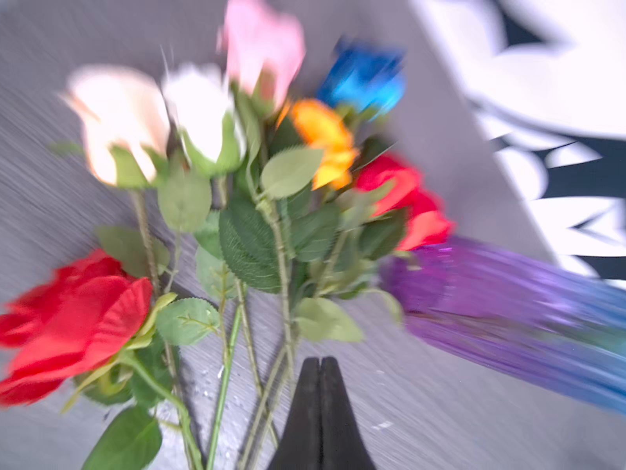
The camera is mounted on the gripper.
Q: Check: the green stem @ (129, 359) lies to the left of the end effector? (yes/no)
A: Yes
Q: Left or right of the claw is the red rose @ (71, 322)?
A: Left
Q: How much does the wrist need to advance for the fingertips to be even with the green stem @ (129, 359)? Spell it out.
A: Five centimetres
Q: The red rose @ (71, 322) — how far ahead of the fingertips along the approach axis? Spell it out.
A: Three centimetres
